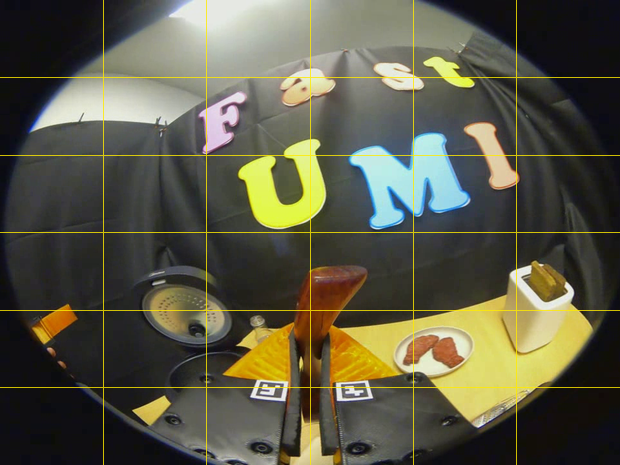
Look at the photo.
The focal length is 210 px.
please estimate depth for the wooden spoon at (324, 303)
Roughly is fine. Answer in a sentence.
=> The depth is 4 inches.
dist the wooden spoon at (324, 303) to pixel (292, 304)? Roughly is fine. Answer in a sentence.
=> It's about 30 inches.
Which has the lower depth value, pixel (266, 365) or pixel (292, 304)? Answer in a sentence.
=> The nearer one is pixel (266, 365).
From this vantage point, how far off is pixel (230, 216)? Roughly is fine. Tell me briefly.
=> 33 inches or so.
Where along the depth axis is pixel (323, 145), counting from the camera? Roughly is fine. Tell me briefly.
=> About 29 inches from the camera.
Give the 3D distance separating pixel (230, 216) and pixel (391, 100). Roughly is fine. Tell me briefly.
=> roughly 35 inches
